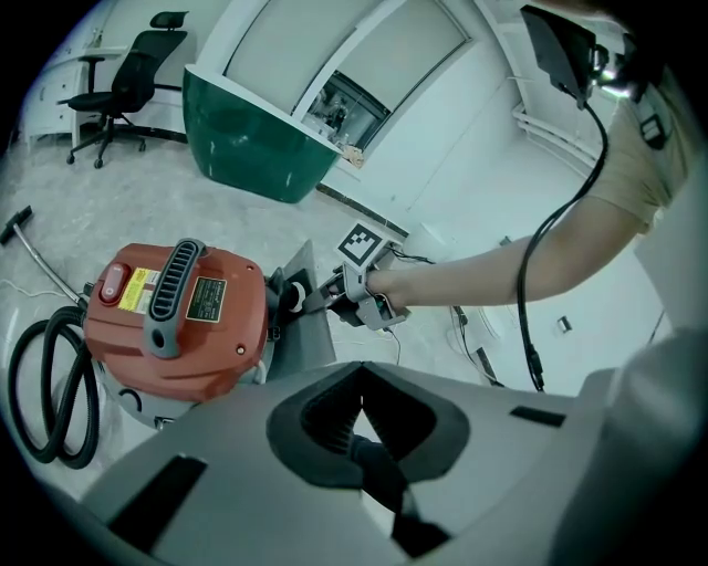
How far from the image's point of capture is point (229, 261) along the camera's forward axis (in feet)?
0.663

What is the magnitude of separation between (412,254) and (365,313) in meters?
1.917

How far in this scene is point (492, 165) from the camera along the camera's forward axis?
1.705m

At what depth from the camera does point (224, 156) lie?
693 millimetres

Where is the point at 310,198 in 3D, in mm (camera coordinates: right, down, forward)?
(-451, -800, 1453)

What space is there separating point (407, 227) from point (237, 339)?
2.618m

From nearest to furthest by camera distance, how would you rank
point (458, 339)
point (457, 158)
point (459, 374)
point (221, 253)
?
point (221, 253), point (459, 374), point (458, 339), point (457, 158)

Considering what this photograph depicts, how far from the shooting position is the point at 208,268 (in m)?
0.174

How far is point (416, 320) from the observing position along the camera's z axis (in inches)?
50.52

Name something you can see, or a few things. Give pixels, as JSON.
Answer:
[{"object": "vacuum cleaner", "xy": [177, 316]}, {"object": "green counter", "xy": [261, 137]}]

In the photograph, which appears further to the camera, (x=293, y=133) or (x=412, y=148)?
(x=412, y=148)

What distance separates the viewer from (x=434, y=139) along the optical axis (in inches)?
57.16

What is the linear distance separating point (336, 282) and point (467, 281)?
0.629 feet

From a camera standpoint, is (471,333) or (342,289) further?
(471,333)

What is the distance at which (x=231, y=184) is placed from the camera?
866 mm

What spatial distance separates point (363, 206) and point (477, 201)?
1588 millimetres

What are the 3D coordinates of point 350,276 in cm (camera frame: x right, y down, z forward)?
(-1.1, -0.8, 23.9)

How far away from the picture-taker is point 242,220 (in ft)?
2.634
